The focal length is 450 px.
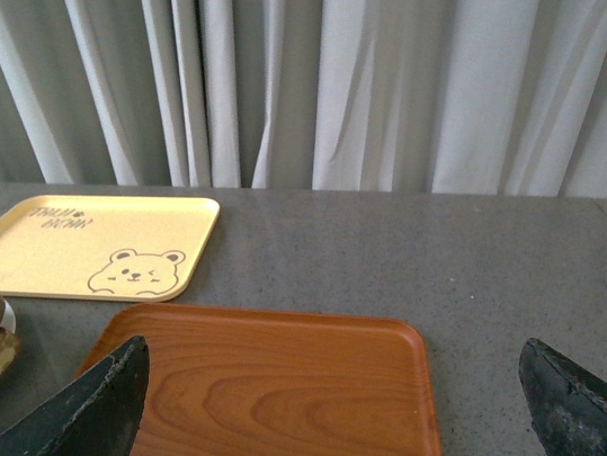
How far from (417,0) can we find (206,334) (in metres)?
0.464

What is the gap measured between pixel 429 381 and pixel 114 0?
2.001ft

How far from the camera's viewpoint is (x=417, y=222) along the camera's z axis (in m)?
0.620

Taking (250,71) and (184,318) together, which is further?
(250,71)

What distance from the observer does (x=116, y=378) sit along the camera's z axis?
80mm

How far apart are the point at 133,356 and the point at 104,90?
651mm

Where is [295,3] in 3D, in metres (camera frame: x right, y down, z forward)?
(-0.010, -0.285, 0.582)

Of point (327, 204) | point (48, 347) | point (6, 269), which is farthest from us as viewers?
point (327, 204)

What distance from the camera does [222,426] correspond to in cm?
34.4

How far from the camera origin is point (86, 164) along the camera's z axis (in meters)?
0.747

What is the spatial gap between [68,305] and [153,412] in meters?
0.191

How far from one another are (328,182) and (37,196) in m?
0.455

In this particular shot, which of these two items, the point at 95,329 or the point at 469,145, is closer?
the point at 95,329

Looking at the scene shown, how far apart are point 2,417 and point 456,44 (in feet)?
2.048

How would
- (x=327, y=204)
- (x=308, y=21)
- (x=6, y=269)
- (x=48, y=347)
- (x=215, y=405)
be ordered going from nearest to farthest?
(x=215, y=405)
(x=48, y=347)
(x=6, y=269)
(x=308, y=21)
(x=327, y=204)

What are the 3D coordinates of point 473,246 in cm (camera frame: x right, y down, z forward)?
(21.4, 2.3, 56.7)

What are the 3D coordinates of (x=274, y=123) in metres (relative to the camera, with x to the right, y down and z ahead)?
(-0.042, -0.150, 0.653)

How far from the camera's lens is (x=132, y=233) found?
0.597 metres

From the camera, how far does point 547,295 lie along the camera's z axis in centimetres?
48.3

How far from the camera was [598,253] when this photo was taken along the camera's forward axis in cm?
55.0

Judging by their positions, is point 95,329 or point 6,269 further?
point 6,269

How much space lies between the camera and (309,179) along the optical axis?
2.339 feet

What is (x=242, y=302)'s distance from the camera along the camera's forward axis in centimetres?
47.6
